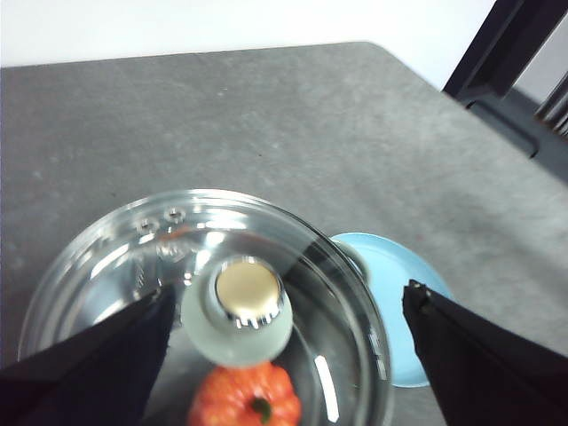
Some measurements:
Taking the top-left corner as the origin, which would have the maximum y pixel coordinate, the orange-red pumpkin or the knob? the orange-red pumpkin
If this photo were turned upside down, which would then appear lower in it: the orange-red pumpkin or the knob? the knob
